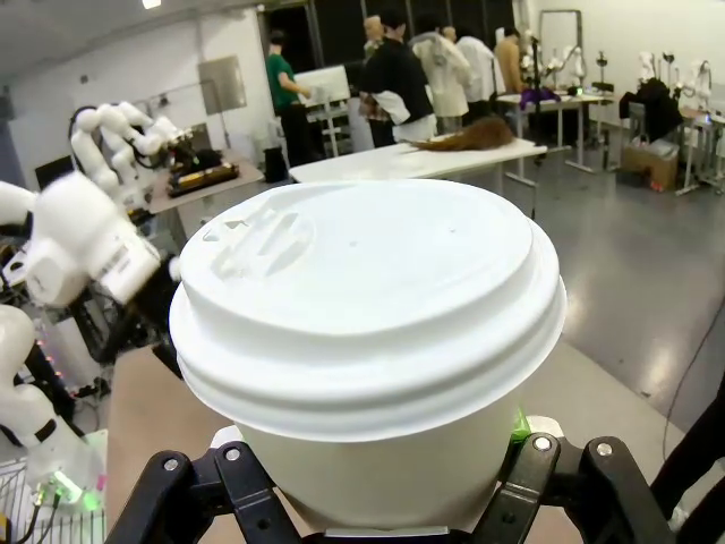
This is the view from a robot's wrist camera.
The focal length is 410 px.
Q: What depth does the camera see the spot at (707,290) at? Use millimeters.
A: approx. 1939mm
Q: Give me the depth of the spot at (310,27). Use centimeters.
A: approx. 567.6cm
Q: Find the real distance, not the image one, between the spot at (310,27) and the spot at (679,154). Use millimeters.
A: approx. 5515mm
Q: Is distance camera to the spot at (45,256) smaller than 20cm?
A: no
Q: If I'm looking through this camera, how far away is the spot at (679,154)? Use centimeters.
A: approx. 337.2cm
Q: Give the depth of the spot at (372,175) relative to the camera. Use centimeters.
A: approx. 172.0cm
